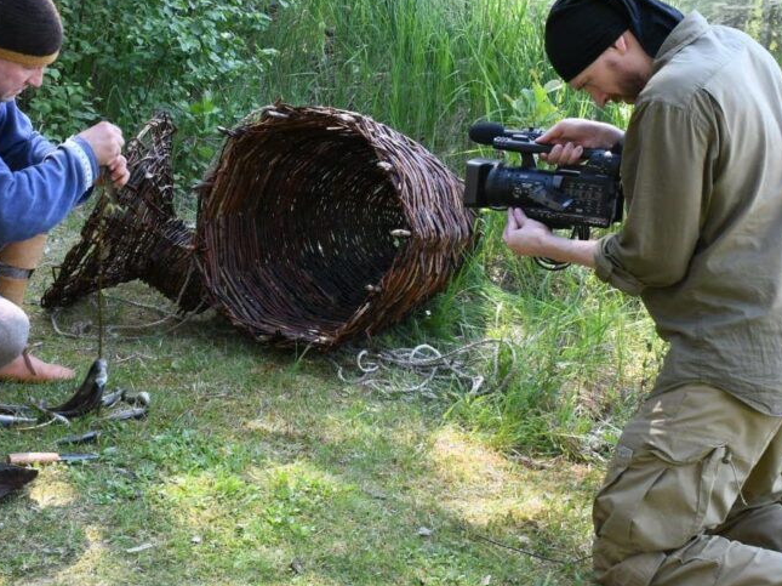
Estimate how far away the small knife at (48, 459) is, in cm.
359.6
